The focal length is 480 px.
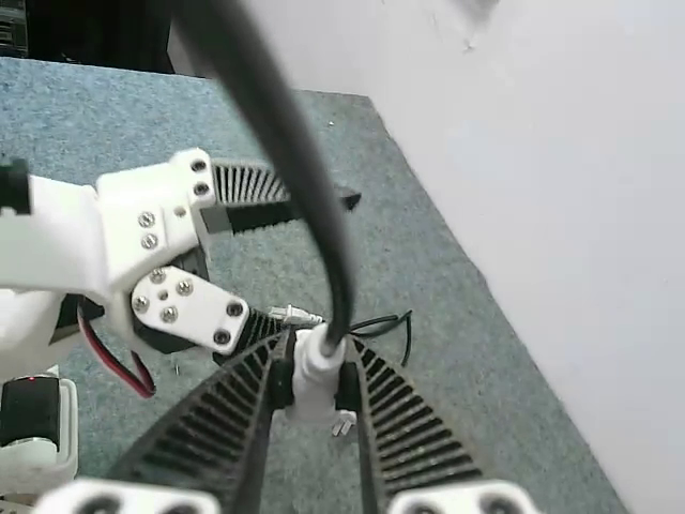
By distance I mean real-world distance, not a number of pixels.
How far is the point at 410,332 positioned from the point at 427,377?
5.2cm

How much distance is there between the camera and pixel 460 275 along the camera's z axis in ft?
2.081

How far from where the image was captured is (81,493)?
0.222 feet

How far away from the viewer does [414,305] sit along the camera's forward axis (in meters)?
0.562

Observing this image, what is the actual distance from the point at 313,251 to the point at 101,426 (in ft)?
0.878

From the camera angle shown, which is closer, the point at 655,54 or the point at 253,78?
the point at 253,78

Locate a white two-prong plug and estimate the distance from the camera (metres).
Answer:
[311,377], 0.117 metres

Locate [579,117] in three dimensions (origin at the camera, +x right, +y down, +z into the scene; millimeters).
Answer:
(240, -149, 515)

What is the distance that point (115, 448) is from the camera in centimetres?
35.3

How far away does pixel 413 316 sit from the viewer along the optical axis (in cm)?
55.2

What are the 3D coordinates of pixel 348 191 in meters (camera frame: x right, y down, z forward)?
(-0.002, -0.027, 0.199)

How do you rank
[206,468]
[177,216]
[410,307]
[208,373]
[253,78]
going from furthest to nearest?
[410,307], [208,373], [177,216], [206,468], [253,78]

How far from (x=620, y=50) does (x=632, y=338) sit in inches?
11.26

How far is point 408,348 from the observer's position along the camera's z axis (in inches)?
20.32

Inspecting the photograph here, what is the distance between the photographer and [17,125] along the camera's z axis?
495 mm

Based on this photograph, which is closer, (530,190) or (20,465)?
(20,465)

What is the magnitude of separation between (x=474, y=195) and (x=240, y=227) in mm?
503

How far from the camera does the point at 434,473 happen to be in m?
0.082
